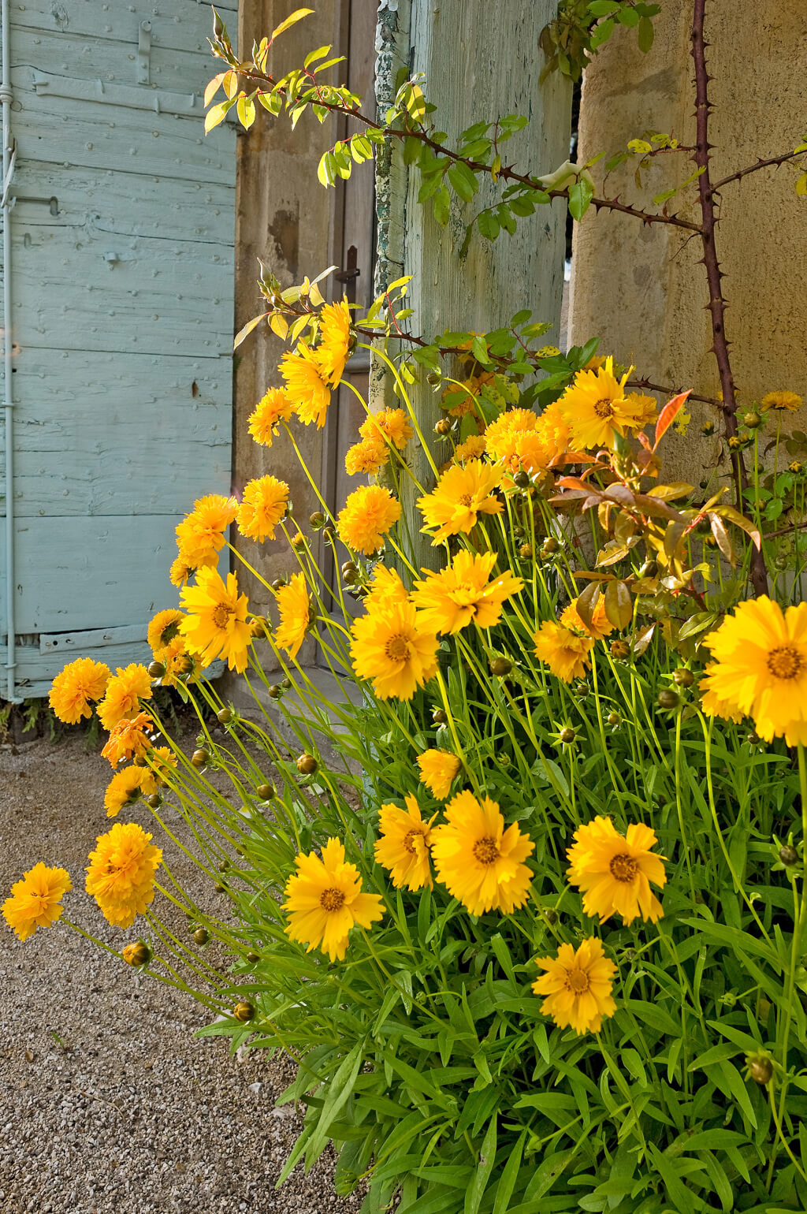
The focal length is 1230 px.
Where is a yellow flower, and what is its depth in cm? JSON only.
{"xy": [328, 901], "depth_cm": 54.5}
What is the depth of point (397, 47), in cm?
76.4
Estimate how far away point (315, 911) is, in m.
0.545
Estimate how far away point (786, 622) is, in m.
0.463
